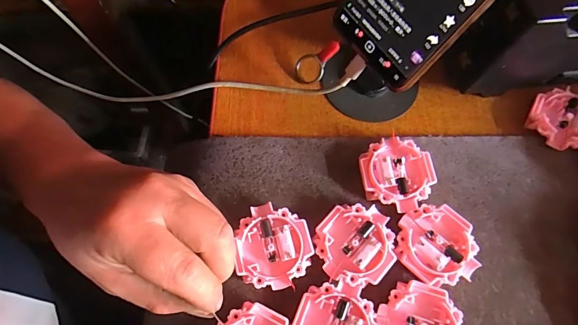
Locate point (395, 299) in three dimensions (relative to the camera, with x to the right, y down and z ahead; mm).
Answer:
(69, 89, 218)

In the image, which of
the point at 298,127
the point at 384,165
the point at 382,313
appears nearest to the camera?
the point at 382,313

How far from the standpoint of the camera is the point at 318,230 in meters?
0.232

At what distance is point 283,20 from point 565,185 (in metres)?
0.261

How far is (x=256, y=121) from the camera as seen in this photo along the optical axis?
0.919 ft

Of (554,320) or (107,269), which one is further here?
(554,320)

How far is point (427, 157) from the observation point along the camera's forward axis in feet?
0.826

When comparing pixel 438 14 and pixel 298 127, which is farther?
pixel 298 127

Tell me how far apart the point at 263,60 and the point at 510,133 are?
0.216m

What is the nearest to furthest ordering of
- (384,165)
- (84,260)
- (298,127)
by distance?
1. (84,260)
2. (384,165)
3. (298,127)

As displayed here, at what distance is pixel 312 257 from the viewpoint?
23.0 centimetres

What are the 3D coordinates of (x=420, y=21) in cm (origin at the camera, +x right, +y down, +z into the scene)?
(7.8, -8.3, 19.9)

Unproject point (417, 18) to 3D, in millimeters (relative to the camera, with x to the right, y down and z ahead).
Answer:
(76, -85, 200)

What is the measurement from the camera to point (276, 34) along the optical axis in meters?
0.304

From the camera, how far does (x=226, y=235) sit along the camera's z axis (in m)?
0.185

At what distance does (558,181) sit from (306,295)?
21.2 centimetres

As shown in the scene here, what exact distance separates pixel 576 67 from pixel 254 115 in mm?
257

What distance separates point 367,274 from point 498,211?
115mm

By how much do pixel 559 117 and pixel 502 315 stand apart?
163mm

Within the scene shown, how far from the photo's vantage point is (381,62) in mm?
225

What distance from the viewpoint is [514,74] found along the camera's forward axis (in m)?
0.262

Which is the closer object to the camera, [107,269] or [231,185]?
[107,269]

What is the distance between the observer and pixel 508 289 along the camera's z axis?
23.3 centimetres
